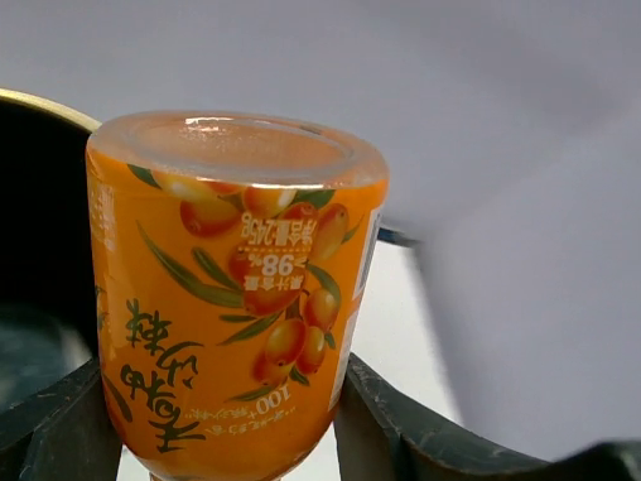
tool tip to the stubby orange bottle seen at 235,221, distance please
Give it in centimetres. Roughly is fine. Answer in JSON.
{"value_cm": 7}

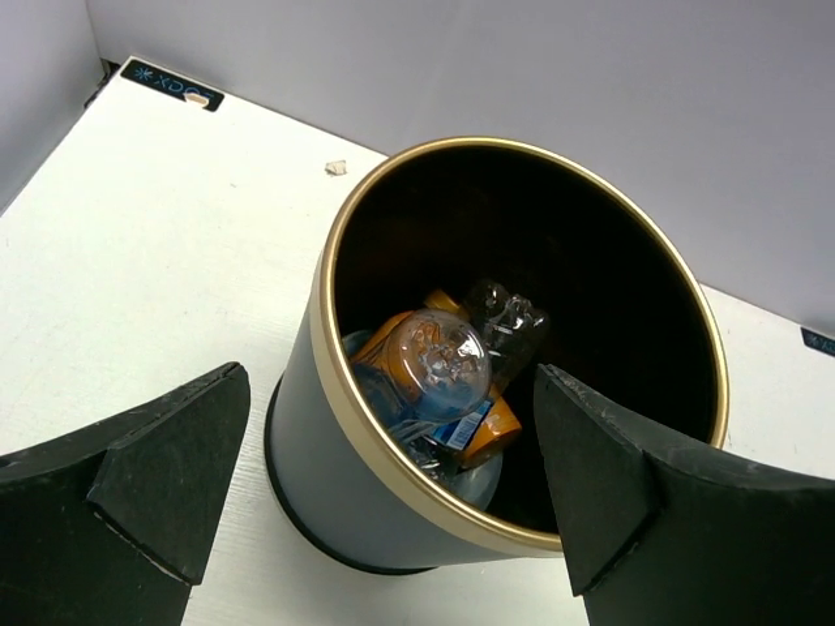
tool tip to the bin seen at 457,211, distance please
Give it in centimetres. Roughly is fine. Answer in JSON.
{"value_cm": 21}

